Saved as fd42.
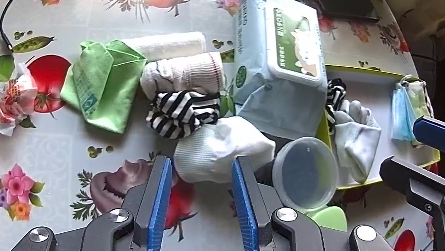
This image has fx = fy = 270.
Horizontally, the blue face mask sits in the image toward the right.
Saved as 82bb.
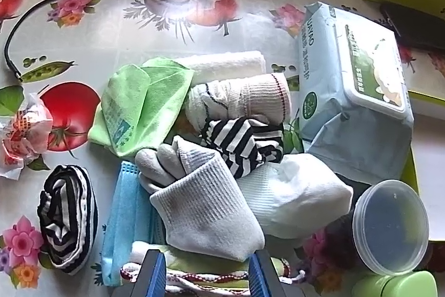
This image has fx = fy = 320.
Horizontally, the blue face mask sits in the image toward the left.
